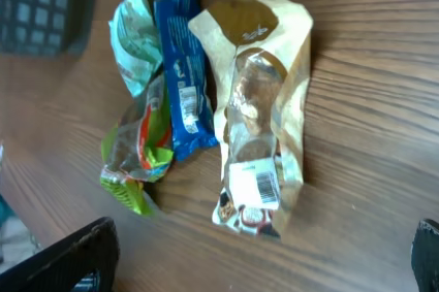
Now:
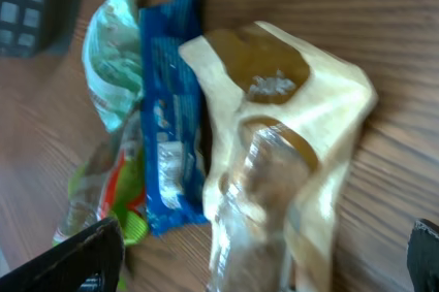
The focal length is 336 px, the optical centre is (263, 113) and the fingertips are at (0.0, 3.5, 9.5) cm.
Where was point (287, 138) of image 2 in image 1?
[266, 58]
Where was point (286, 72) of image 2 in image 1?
[263, 24]
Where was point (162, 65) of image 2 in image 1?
[176, 36]
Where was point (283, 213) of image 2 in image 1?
[268, 111]
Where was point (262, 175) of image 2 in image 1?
[253, 87]
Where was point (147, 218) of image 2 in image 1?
[173, 146]
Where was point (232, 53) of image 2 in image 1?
[227, 18]
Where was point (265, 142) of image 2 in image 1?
[253, 63]
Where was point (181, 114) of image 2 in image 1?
[192, 68]
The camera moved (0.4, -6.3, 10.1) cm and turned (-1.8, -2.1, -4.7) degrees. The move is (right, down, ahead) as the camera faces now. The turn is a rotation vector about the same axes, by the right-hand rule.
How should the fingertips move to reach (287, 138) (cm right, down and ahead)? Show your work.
Same point in image 1: (266, 58)
Lens distortion: small
With the camera's turn undone = (266, 58) rotated by (1.8, 2.1, 4.7) degrees = (283, 48)
Parallax in y = 48 - 138 = -90 px
Pixels from centre = 48 - 113 = -65 px
Depth = (focal length · move down - pixels from centre · move ahead) / parallax = (336 · (-6.3) - (-65) · 10.1) / (-90) = (-2116.8 - (-656.5)) / (-90) = -1460.3 / (-90) = 16.2 cm
Right of the camera = (x - centre x) · depth / focal length = (287 - 263) · 16.2 / 336 = 1.2 cm
Down from the camera = (y - centre y) · depth / focal length = (138 - 113) · 16.2 / 336 = 1.2 cm
Offset = (right, down, depth) - fingertips = (1.2, 1.2, 16.2) - (0.0, 3.5, 9.5) = (1.2, -2.3, 6.7) cm
Between the fingers? no
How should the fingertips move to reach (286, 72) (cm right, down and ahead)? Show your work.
Same point in image 1: (263, 24)
Lens distortion: small
With the camera's turn undone = (263, 24) rotated by (1.8, 2.1, 4.7) degrees = (283, 13)
Parallax in y = 13 - 72 = -59 px
Pixels from centre = 13 - 113 = -100 px
Depth = (focal length · move down - pixels from centre · move ahead) / parallax = (336 · (-6.3) - (-100) · 10.1) / (-59) = (-2116.8 - (-1010)) / (-59) = -1106.8 / (-59) = 18.8 cm
Right of the camera = (x - centre x) · depth / focal length = (286 - 263) · 18.8 / 336 = 1.3 cm
Down from the camera = (y - centre y) · depth / focal length = (72 - 113) · 18.8 / 336 = -2.3 cm
Offset = (right, down, depth) - fingertips = (1.3, -2.3, 18.8) - (0.0, 3.5, 9.5) = (1.3, -5.8, 9.3) cm
Between the fingers? no
